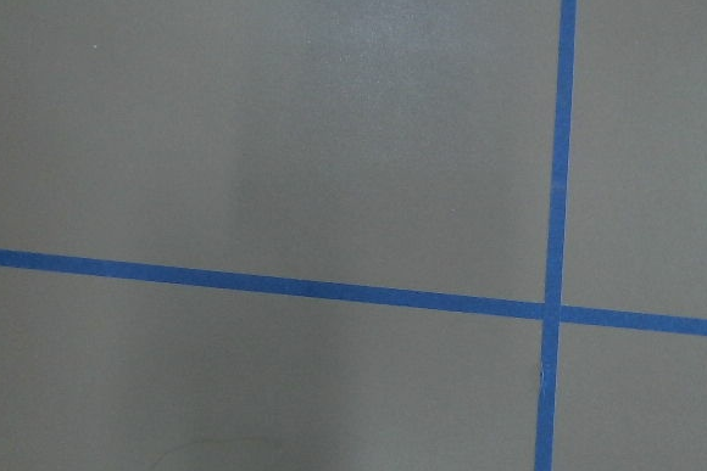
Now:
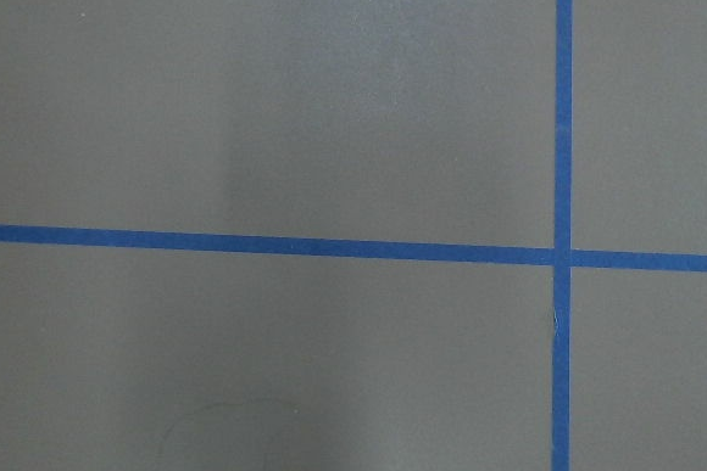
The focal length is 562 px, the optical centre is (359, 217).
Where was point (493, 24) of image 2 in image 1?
[495, 79]
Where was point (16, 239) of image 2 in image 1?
[16, 264]
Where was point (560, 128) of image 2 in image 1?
[556, 184]
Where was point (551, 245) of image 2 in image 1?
[542, 299]
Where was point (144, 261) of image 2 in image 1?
[140, 293]
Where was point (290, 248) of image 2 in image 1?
[285, 289]
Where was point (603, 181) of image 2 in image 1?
[596, 239]
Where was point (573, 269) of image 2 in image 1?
[562, 325]
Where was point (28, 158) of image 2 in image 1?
[33, 186]
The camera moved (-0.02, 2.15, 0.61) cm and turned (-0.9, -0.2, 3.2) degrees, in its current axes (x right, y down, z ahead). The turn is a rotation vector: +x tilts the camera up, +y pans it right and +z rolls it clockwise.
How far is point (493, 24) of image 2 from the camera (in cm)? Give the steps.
Same point in image 1: (495, 79)
Lens distortion: small
With the camera's turn undone = (495, 79) rotated by (0.9, 0.2, -3.2) degrees = (489, 62)
Shift in y = 62 − 24 = 38 px
Pixels from centre = 62 − 217 = -155 px
Depth = (focal length × move down − pixels from centre × move ahead) / shift = (562 × 2.15 − (-155) × 0.61) / 38 = (1208.3 − (-94.55)) / 38 = 1302.85 / 38 = 34.3 cm
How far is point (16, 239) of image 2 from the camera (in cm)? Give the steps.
Same point in image 1: (16, 264)
Lens distortion: small
With the camera's turn undone = (16, 264) rotated by (0.9, 0.2, -3.2) degrees = (22, 274)
Shift in y = 274 − 239 = 35 px
Pixels from centre = 274 − 217 = 57 px
Depth = (focal length × move down − pixels from centre × move ahead) / shift = (562 × 2.15 − 57 × 0.61) / 35 = (1208.3 − 34.77) / 35 = 1173.53 / 35 = 33.5 cm
